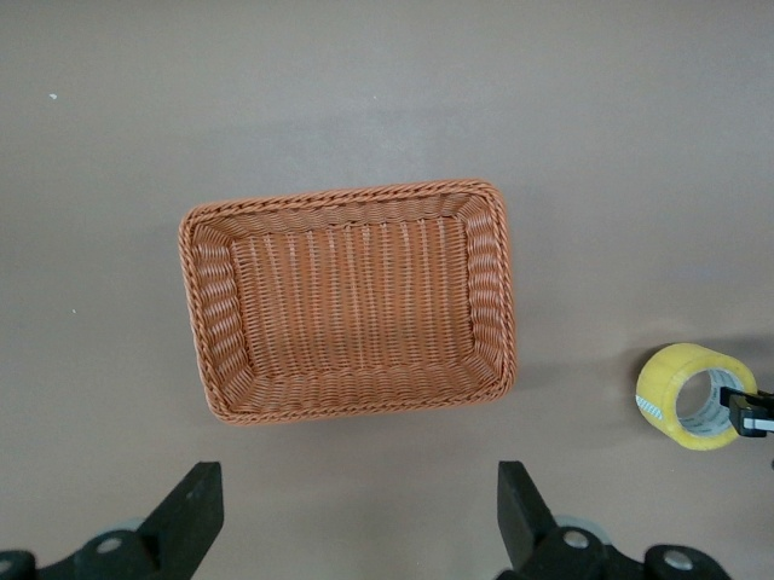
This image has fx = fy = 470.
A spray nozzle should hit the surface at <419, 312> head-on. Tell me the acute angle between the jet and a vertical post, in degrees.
0 deg.
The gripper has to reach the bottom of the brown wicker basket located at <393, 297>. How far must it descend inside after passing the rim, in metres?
0.063 metres.
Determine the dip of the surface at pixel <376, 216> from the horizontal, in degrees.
58 deg.
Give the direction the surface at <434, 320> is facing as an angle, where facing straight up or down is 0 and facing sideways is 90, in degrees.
0 deg.
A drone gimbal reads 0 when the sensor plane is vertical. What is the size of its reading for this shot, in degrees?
81 deg.
